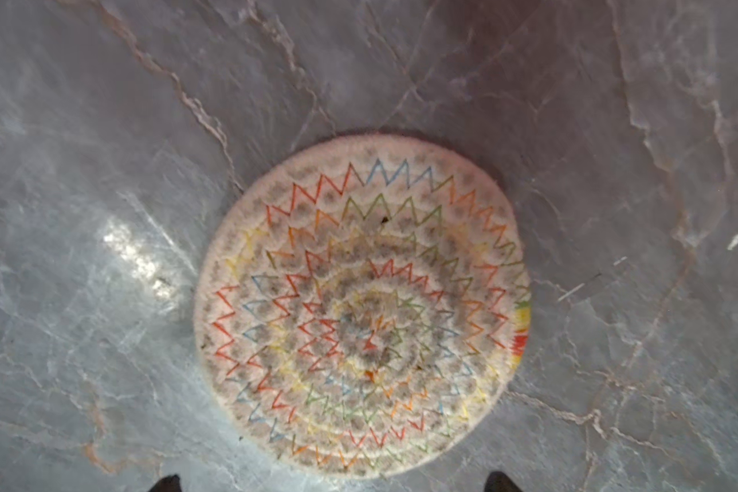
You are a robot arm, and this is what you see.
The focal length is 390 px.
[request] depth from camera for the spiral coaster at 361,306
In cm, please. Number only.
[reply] 11.8
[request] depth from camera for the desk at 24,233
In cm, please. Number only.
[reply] 10.7
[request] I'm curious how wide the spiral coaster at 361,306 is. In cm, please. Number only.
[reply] 10.2
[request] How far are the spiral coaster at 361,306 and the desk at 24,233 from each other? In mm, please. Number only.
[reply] 97
